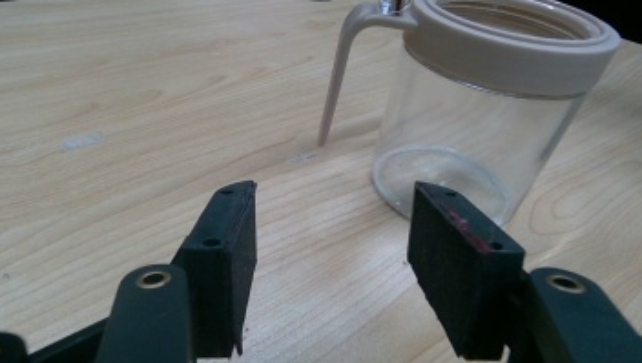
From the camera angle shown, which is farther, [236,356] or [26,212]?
[26,212]

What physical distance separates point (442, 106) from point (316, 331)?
3.96 inches

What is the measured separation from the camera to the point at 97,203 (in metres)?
0.181

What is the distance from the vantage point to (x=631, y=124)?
313 mm

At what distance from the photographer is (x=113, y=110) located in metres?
0.244

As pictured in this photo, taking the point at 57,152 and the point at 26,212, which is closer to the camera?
the point at 26,212

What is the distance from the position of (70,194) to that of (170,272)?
0.499 ft

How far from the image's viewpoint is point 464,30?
143mm

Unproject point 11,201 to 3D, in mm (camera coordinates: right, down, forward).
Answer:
(-145, 9, 175)

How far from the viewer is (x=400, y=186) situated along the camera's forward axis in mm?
191

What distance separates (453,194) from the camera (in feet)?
0.317

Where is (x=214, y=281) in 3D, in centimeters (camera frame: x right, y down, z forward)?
(-2.0, 1.8, 7.1)

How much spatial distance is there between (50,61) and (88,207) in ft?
0.569

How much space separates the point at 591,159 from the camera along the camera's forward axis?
267 mm

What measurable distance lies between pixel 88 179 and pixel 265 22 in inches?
10.45

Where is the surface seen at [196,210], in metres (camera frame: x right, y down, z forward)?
(-0.060, 0.014, 0.186)

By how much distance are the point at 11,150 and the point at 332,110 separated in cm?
17.4

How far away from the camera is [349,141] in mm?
249

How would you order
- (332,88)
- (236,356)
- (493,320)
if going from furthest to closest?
(332,88), (236,356), (493,320)

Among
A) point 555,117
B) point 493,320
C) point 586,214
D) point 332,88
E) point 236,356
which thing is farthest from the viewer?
point 586,214

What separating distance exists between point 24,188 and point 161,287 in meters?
0.169

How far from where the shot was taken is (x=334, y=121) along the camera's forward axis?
0.870ft

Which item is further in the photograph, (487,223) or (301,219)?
(301,219)
